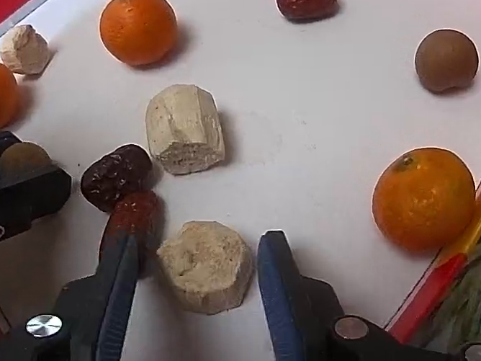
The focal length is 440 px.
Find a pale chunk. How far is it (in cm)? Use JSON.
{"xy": [207, 266], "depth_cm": 12.3}
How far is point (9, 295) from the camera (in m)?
0.147
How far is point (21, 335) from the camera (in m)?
0.074
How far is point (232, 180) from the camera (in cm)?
15.4
